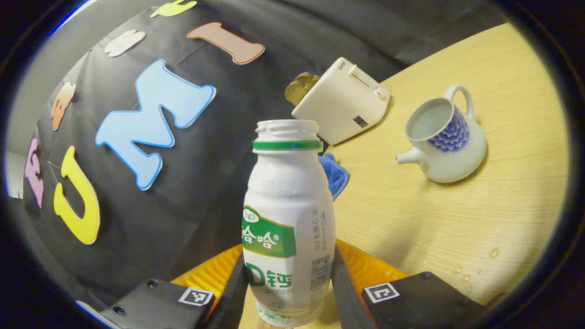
Tell me how far into the scene the spot at pixel 318,77 sits, measured from the camera. Tell me briefly.
=> Close to 44.2 centimeters.
Compared to the spot at pixel 264,210, how much farther from the lens is the spot at pixel 321,120? Tell me briefly.
=> Close to 38.5 centimeters.
What's nearer the camera in this picture, the spot at pixel 357,296 or the spot at pixel 298,291? Answer in a sentence.
=> The spot at pixel 357,296 is closer.
Please report the distance between the lens and the spot at pixel 302,260. Answer in a sentence.
=> It's 9.2 centimeters away.
How far is the spot at pixel 357,296 away from the spot at pixel 318,77? Tell me briefly.
=> Somewhere around 49.8 centimeters.
Estimate, in the real 3D scene, the distance from the spot at pixel 302,260 to the spot at pixel 321,120. Tell me briefly.
=> About 43.2 centimeters.
Estimate the distance between the camera and the spot at pixel 234,280. Tell me briefly.
=> Somewhere near 8.4 centimeters.
